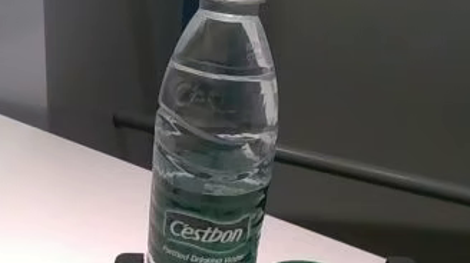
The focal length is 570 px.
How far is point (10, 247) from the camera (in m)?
0.42
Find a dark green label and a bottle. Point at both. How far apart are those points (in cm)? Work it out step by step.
Dark green label: pixel (202, 232), depth ≈ 27.6 cm
Bottle: pixel (215, 135), depth ≈ 25.3 cm
Difference in the image plane ≈ 4.5 cm
Depth difference = 27.6 - 25.3 = 2.3 cm
Total distance = sqrt(difference in the image plane^2 + depth difference^2) = sqrt(4.5^2 + 2.3^2) = 5.1 cm
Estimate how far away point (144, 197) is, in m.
0.50
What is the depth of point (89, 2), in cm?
66.0
